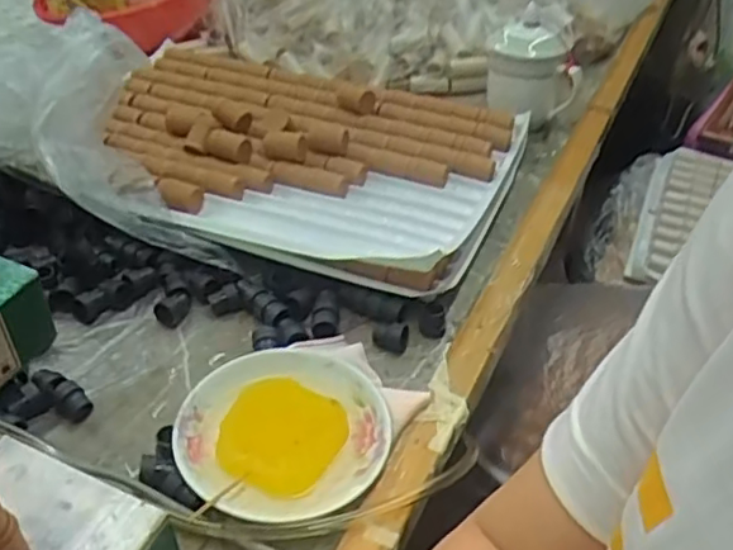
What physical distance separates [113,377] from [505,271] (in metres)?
0.316

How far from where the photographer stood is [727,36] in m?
1.818

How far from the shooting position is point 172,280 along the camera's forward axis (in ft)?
1.976

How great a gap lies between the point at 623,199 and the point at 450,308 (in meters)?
0.571

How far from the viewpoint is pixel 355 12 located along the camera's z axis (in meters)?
0.933

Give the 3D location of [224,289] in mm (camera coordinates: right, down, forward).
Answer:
(-112, 12, 590)

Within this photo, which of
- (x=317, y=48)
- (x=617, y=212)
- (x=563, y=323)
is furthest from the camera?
(x=617, y=212)

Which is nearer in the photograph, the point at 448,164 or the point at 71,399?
the point at 71,399

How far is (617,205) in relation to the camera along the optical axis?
42.09 inches

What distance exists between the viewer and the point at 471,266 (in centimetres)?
64.1

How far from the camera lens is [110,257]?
2.006ft

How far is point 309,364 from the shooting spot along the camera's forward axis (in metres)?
0.522

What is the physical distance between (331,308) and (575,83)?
0.386 m

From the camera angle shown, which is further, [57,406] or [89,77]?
[89,77]

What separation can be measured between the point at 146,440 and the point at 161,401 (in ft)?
0.113

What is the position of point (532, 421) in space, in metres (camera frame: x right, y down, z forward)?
(0.163, 0.144, 0.752)

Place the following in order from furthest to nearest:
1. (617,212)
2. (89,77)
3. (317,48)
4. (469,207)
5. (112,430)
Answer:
(617,212), (317,48), (469,207), (89,77), (112,430)

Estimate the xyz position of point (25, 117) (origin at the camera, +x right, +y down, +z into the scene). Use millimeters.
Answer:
(-274, -127, 591)

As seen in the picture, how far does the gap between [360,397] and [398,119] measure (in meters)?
0.348

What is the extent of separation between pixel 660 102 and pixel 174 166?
142.1 centimetres

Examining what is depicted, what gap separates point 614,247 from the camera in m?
1.009

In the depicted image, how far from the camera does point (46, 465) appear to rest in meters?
0.421

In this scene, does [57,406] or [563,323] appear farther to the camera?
[563,323]
